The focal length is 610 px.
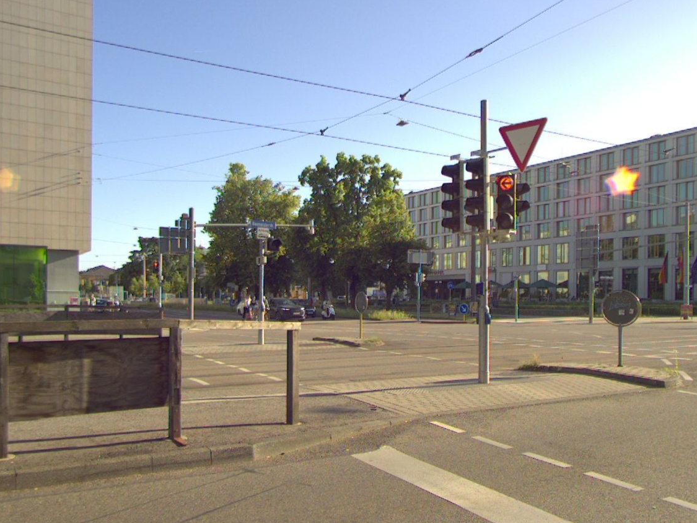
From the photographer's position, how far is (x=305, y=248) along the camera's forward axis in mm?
69161

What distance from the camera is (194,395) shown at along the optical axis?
7.67 m

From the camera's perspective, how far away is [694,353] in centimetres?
1466

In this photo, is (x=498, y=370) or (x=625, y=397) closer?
(x=625, y=397)

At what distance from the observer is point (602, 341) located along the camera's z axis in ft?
60.8

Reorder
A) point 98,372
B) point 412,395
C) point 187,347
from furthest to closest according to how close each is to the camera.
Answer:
point 187,347 → point 412,395 → point 98,372

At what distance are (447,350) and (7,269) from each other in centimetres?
3029

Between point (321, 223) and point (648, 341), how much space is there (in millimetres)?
48854

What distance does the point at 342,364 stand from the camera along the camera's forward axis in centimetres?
1216

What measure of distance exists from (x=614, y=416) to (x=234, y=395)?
469 centimetres

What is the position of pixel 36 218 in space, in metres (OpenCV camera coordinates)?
(-18.47, -2.43, 35.69)

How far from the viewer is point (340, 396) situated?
319 inches

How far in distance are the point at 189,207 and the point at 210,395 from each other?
26.9m

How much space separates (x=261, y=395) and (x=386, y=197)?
50977mm

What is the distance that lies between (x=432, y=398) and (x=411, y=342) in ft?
32.3

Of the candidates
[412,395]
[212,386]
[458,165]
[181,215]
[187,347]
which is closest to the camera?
[412,395]

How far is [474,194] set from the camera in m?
9.49

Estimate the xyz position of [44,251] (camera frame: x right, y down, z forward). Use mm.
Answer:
(-18252, -577, 36104)

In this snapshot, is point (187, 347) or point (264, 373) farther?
point (187, 347)

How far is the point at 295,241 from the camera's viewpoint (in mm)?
69021

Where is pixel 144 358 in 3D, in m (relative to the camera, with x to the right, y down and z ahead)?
(-1.88, 0.86, 5.51)

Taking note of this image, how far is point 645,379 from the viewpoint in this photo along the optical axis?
33.0 ft

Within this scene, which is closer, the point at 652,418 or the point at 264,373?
the point at 652,418
